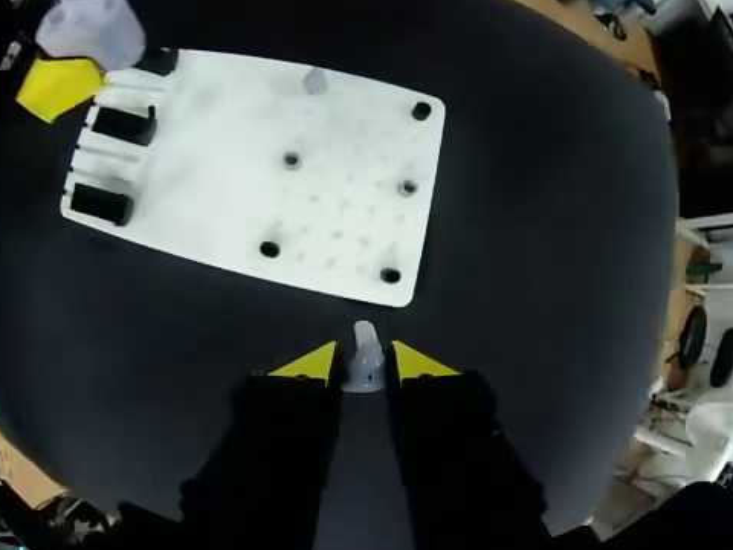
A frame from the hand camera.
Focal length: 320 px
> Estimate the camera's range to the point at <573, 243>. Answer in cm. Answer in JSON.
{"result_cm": 25.2}
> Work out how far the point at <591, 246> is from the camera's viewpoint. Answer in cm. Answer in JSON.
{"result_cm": 25.7}
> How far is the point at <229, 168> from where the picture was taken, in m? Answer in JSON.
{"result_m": 0.199}
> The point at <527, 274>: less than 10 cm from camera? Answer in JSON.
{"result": false}
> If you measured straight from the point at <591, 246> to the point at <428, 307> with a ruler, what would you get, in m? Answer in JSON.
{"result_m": 0.179}
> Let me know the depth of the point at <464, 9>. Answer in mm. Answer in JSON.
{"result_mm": 225}
